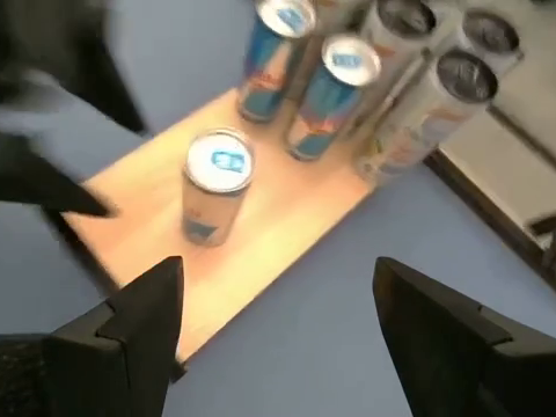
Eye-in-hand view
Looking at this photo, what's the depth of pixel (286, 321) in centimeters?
roughly 39.4 centimeters
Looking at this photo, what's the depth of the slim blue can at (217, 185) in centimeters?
roughly 24.4 centimeters
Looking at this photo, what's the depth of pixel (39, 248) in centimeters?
roughly 36.3 centimeters
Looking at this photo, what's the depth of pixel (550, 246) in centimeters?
roughly 49.9 centimeters
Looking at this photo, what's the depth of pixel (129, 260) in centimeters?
roughly 34.6 centimeters
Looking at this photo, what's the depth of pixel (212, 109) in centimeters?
roughly 43.0 centimeters
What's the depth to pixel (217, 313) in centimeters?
roughly 34.6 centimeters
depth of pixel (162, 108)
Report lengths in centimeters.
roughly 45.4 centimeters
